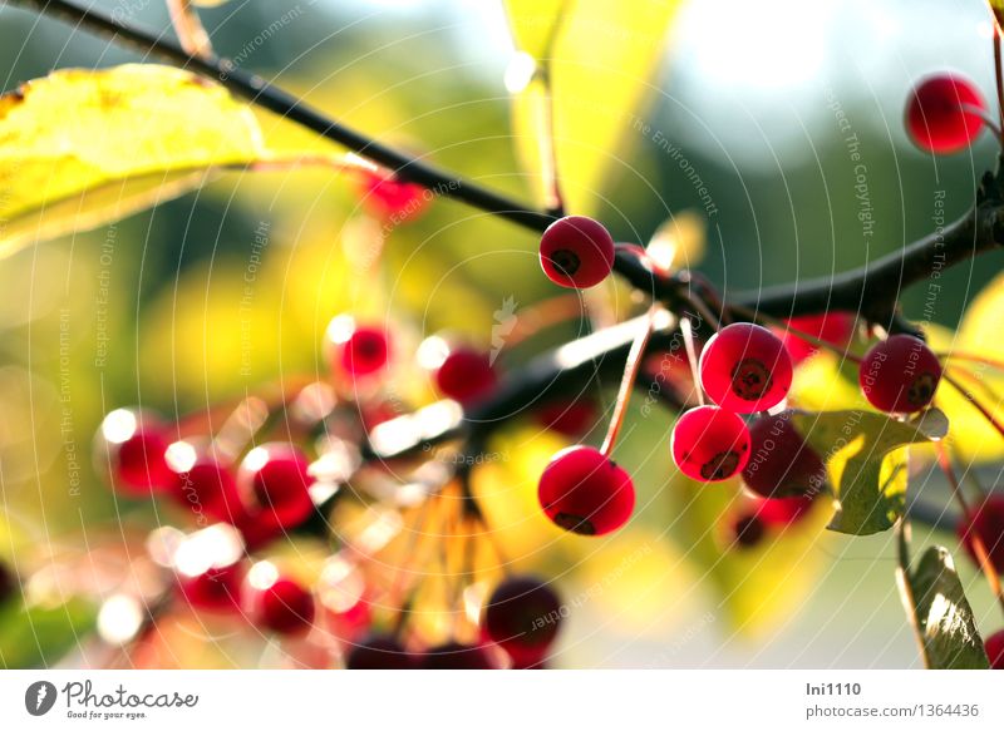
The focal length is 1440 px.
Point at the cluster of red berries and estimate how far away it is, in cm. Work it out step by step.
Pixel: (501, 630)
Edge pixels: (348, 667), (561, 612)
Size in the image = sqrt((561 - 348)^2 + (667 - 612)^2) = 220 px
Physical size ≈ 2.7 cm
Depth = focal length * physical size / size in the image = 1440 * 2.7 / 220 = 17.7 cm
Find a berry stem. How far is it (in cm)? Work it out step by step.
Pixel: (629, 381)
Edge pixels: (604, 455), (654, 305)
Size in the image = sqrt((654 - 604)^2 + (455 - 305)^2) = 158 px
Physical size ≈ 1.8 cm
Depth = focal length * physical size / size in the image = 1440 * 1.8 / 158 = 16.4 cm
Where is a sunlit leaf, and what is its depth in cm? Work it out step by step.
Pixel: (866, 462)
Edge pixels: (864, 534), (869, 411)
Size in the image = sqrt((869 - 864)^2 + (534 - 411)^2) = 123 px
Physical size ≈ 1.3 cm
Depth = focal length * physical size / size in the image = 1440 * 1.3 / 123 = 15.2 cm
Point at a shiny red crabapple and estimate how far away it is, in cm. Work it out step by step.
Pixel: (586, 492)
Edge pixels: (544, 470), (630, 514)
Size in the image = sqrt((630 - 544)^2 + (514 - 470)^2) = 97 px
Physical size ≈ 1.1 cm
Depth = focal length * physical size / size in the image = 1440 * 1.1 / 97 = 16.3 cm
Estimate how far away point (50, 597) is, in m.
0.22
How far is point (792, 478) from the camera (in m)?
0.15
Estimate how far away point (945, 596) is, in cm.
15.8
